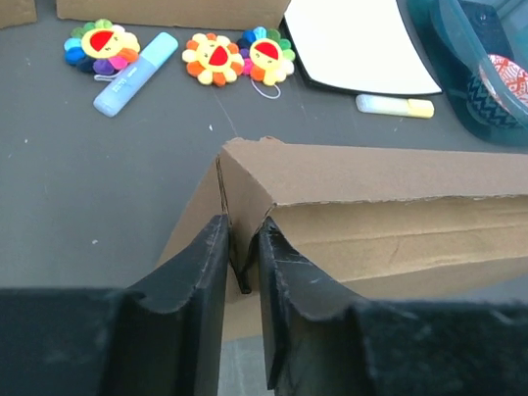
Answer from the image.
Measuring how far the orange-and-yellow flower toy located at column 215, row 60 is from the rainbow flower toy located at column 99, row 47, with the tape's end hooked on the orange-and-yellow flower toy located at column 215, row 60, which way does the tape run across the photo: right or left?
Left
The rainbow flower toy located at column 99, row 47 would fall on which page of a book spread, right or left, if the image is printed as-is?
Left
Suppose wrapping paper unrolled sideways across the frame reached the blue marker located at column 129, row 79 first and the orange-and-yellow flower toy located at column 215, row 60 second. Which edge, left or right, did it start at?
Left
